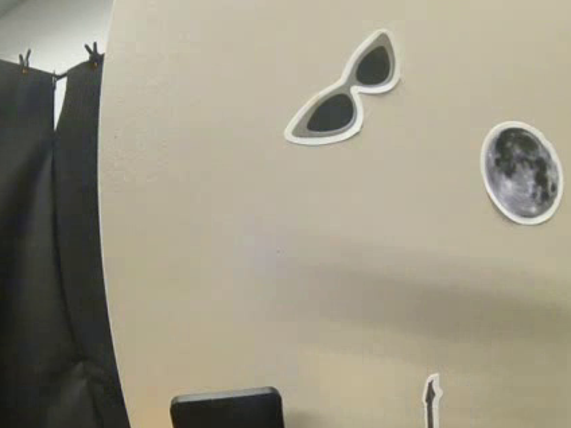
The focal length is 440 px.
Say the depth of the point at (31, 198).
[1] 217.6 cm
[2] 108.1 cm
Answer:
[2]
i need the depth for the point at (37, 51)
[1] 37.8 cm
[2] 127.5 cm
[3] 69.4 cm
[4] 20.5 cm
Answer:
[2]
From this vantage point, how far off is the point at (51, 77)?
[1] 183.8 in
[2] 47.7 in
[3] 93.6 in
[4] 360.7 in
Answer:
[2]
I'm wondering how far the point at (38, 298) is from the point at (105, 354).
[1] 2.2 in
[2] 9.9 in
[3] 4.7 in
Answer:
[2]
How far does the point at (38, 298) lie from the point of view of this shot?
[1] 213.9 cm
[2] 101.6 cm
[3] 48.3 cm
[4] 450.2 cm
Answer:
[2]
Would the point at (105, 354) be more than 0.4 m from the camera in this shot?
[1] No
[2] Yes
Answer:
[2]
